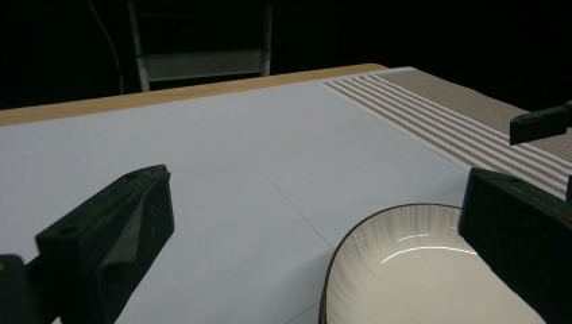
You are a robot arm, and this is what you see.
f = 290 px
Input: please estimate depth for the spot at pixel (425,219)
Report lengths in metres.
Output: It's about 0.22 metres away.
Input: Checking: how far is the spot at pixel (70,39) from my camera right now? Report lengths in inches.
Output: Roughly 52 inches.
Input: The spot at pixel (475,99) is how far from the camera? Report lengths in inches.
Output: Close to 22 inches.
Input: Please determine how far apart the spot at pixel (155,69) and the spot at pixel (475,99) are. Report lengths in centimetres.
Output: I get 153 centimetres.
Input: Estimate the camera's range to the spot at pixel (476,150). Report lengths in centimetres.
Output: Approximately 39 centimetres.
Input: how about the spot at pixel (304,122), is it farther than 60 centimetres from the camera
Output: No.
